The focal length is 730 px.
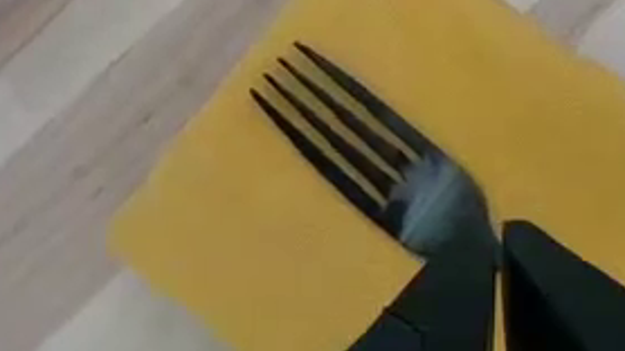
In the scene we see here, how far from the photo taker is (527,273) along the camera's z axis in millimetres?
84

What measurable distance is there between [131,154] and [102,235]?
2.2 centimetres

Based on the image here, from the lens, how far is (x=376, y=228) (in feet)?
0.62

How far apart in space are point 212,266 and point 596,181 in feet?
0.33

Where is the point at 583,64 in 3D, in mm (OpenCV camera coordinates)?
(73, -30, 187)

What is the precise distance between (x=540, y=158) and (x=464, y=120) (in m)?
0.02

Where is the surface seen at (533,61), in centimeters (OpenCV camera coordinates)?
(6.0, -3.0, 18.9)

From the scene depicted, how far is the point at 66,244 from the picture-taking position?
198mm

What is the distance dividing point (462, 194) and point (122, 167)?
8.9 cm

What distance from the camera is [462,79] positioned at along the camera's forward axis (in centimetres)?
19.0

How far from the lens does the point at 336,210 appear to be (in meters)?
0.19

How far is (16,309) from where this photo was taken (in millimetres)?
197

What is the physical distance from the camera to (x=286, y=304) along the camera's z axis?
0.617 ft

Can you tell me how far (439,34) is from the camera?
0.19 metres

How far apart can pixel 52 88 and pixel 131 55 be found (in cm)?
2.2

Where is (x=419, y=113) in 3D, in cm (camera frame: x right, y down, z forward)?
(2.9, -1.6, 19.0)

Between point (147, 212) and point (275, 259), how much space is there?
0.116 ft

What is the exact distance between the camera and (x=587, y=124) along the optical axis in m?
0.18
